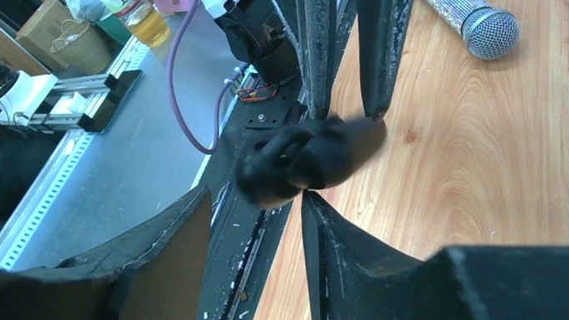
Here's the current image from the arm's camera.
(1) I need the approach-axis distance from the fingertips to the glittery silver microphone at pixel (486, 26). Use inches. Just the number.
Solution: 9.8
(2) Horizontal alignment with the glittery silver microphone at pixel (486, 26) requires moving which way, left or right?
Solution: right
